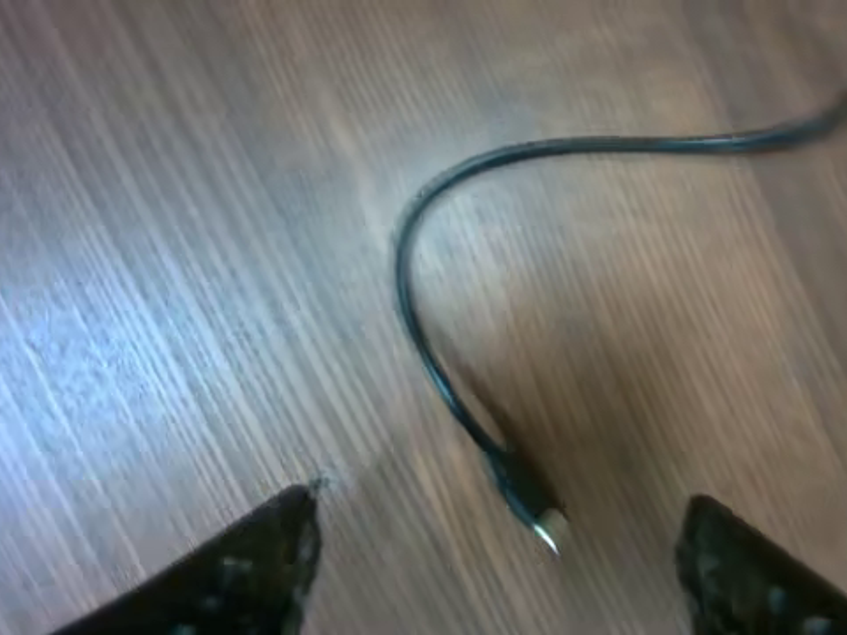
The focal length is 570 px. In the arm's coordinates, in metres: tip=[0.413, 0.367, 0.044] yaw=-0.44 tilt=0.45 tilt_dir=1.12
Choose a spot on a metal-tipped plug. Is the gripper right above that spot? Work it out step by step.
Metal-tipped plug: at (533, 512)
Where the gripper would land: (502, 451)
Offset right in the image ≈ 0.008 m
Offset up in the image ≈ -0.015 m
Image right, in the arm's axes = (cos(yaw), sin(yaw)) = (cos(-0.44), sin(-0.44)) = (0.905, -0.426)
Image up, in the arm's axes = (-sin(yaw), cos(yaw)) = (0.426, 0.905)
Move = offset right * image right + offset up * image up = 0.008 * (0.905, -0.426) + (-0.015) * (0.426, 0.905) = (0.001, -0.017) m
Target = tip + move = (0.413, 0.367) + (0.001, -0.017) = (0.414, 0.350) m
Distance to move = sqrt(0.001^2 + (-0.017)^2) = 0.017 m
Lined up (within 0.02 m)? 0.017 < 0.02, so yes
